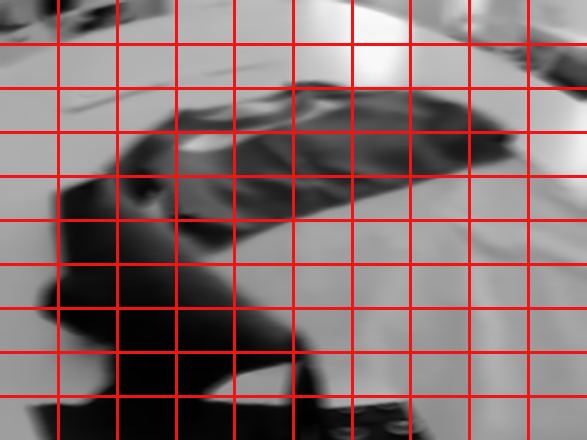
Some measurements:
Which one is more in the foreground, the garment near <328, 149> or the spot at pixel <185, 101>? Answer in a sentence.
Between the garment near <328, 149> and the spot at pixel <185, 101>, the one closer to the camera is the garment near <328, 149>.

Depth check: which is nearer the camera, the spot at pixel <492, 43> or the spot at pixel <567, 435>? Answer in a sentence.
Checking the spot at pixel <492, 43> against the spot at pixel <567, 435>, the one with less depth is the spot at pixel <567, 435>.

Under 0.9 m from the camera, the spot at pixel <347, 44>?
Yes.

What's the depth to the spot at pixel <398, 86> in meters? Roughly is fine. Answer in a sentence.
The depth at the spot at pixel <398, 86> is 0.38 m.

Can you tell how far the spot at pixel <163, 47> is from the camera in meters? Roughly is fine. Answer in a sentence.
Seen from the camera, the spot at pixel <163, 47> lies at a depth of 0.52 m.

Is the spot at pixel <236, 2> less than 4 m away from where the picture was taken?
Yes.

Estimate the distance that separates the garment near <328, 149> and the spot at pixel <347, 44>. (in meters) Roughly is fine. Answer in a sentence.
The actual distance between the garment near <328, 149> and the spot at pixel <347, 44> is close to 0.35 m.

